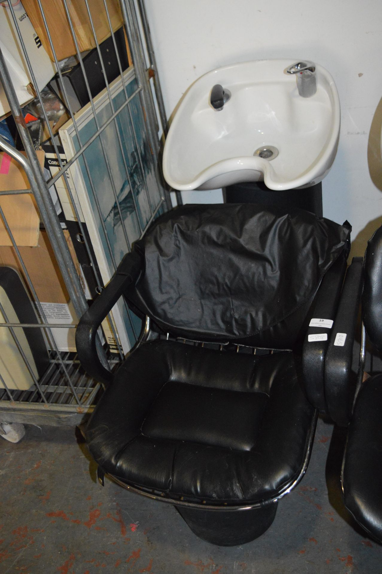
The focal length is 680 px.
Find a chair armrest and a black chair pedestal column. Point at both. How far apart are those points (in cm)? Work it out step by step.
Chair armrest: at (344, 346), depth ≈ 142.8 cm
Black chair pedestal column: at (229, 523), depth ≈ 166.0 cm
Gap in the image plane ≈ 50.4 cm
Depth gap = 166.0 - 142.8 = 23.2 cm
Distance = √(gap in the image plane² + depth gap²) = √(50.4² + 23.2²) = 55.5 cm
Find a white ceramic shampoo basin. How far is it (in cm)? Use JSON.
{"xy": [252, 129], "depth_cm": 197.2}
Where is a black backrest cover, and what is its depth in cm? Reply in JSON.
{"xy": [234, 271], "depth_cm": 174.3}
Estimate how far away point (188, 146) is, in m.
1.940
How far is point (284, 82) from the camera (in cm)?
189.6
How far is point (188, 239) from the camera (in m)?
1.765
